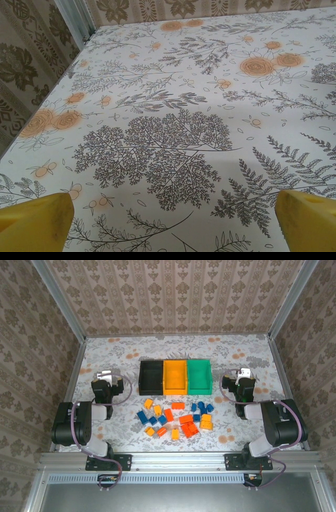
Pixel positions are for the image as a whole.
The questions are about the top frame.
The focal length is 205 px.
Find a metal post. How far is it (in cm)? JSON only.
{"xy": [78, 21], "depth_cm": 41.5}
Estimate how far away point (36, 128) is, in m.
0.241
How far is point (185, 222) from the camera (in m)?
0.151
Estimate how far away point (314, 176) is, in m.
0.159
